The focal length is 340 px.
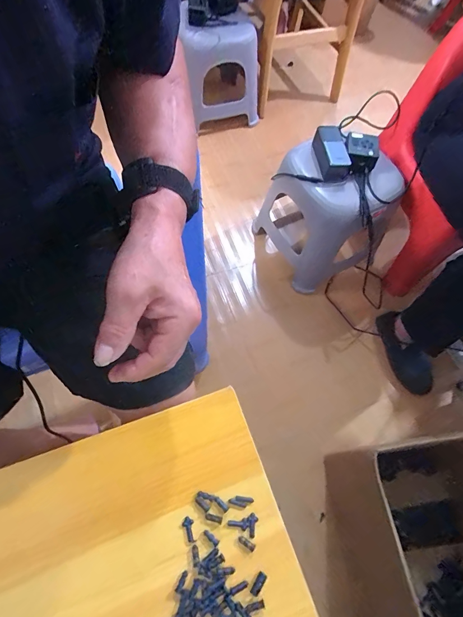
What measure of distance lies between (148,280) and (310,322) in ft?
2.573

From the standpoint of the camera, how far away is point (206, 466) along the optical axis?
0.343m

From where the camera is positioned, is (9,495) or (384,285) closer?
(9,495)

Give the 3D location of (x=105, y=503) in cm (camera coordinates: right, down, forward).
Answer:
(-12.5, 19.2, 33.4)

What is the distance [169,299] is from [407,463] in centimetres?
80.5

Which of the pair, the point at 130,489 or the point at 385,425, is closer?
the point at 130,489

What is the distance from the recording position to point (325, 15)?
1.474 metres

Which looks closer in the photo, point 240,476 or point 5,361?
point 240,476

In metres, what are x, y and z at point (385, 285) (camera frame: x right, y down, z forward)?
(0.483, -0.073, 1.065)

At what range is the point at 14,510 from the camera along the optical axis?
0.330 m

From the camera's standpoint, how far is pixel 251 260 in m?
1.099

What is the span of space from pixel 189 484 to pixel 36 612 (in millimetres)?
161

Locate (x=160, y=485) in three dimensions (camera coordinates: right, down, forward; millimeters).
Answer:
(-71, 176, 337)

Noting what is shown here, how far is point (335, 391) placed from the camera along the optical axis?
92.0cm

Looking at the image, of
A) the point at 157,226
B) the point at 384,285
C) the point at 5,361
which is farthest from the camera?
the point at 384,285

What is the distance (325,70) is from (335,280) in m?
1.085

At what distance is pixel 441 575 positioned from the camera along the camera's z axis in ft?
2.313

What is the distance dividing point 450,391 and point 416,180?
590 millimetres

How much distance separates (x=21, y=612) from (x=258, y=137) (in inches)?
61.00

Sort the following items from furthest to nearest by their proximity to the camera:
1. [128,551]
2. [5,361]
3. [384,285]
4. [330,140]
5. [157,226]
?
[384,285] > [330,140] > [5,361] > [128,551] > [157,226]

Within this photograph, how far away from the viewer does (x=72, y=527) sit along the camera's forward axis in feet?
1.067

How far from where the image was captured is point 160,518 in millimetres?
324

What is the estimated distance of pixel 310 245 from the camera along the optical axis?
91.6 centimetres
